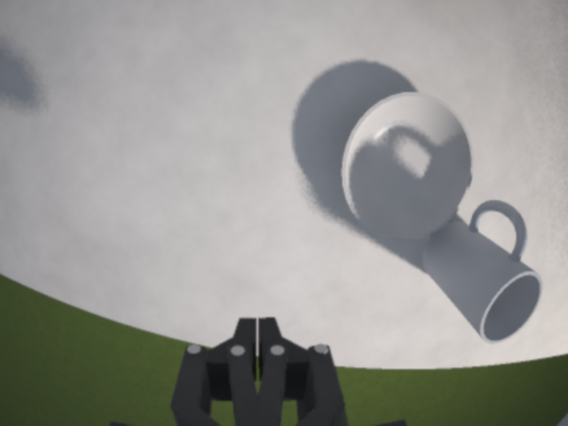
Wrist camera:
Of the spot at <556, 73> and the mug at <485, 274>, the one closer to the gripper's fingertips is the mug at <485, 274>.
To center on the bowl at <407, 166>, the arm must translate right.
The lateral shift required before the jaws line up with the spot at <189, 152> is 2.2 inches left.
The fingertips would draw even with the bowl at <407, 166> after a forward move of 5.6 inches.
